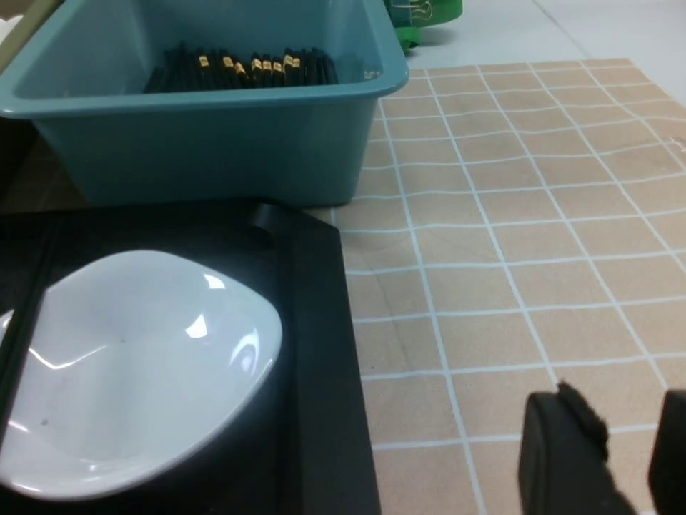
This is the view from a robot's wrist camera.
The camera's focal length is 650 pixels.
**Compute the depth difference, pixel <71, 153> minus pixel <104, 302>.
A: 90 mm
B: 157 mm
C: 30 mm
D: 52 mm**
D: 52 mm

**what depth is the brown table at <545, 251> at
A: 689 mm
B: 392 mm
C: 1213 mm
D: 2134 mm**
B: 392 mm

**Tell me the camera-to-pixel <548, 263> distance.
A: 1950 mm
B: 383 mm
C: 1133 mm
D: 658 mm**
B: 383 mm

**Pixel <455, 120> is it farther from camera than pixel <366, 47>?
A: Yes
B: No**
A: Yes

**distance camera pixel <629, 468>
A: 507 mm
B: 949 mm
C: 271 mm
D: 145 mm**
C: 271 mm

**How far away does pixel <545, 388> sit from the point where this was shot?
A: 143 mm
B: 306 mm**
B: 306 mm

